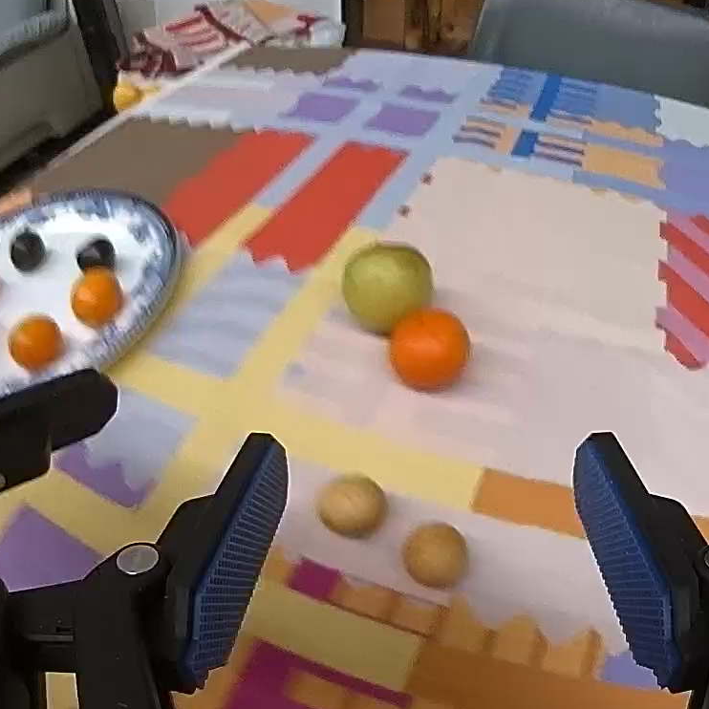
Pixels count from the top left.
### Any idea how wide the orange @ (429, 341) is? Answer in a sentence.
The orange @ (429, 341) is roughly 40 mm across.

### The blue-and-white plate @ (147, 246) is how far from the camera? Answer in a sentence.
The blue-and-white plate @ (147, 246) has a depth from the camera of 372 mm.

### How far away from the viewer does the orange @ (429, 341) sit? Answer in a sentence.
The camera depth at the orange @ (429, 341) is 287 mm.

